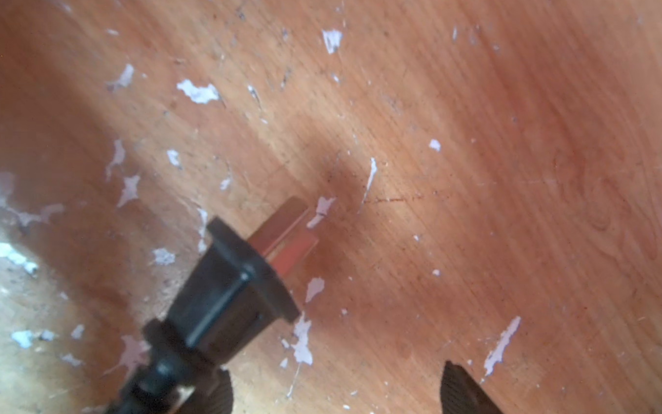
Depth to point x=241, y=208, please. [cm] roughly 11.0 cm
Distance of point x=354, y=105 from the lens in cm? roughly 11.2 cm
Which of point x=48, y=73 and point x=628, y=206 is at the front, depth-wise? point x=48, y=73
What's the depth of point x=483, y=179 in this frame in cm? roughly 12.9 cm
point x=485, y=18 further than 6 cm from cam
Yes or no? yes
From point x=354, y=105, how far is point x=485, y=18 in cm? roughly 5.7 cm
What's the depth of point x=172, y=401 in this frame in cm? roughly 7.7 cm
